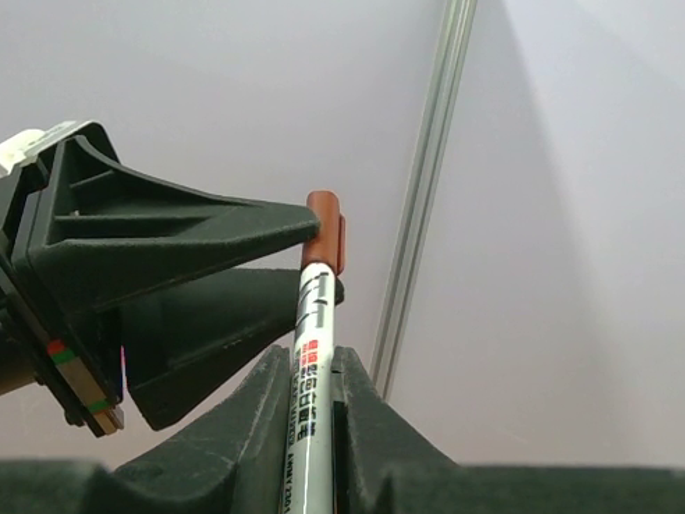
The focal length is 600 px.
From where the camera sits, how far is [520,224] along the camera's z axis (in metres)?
0.809

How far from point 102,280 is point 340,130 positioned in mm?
662

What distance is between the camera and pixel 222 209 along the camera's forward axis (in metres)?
0.198

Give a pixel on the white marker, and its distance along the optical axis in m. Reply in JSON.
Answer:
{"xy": [309, 385], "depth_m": 0.128}

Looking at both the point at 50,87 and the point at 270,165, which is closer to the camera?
the point at 50,87

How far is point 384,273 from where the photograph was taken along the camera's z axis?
91.9cm

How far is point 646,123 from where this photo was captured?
70.0 cm

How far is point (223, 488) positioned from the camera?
6.4cm

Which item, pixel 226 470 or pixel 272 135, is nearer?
pixel 226 470

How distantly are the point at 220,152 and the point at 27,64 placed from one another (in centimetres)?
21.4

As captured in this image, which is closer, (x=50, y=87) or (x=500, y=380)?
(x=50, y=87)

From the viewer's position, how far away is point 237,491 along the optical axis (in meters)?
0.067

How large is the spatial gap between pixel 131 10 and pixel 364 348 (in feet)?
1.829

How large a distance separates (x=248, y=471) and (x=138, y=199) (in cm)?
15.9

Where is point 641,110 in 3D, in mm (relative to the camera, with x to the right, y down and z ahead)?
(348, -170, 704)

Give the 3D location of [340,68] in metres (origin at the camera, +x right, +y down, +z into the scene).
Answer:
(-0.003, -0.243, 0.785)

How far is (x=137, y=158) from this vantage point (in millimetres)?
629

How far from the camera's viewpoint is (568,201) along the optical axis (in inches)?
30.00
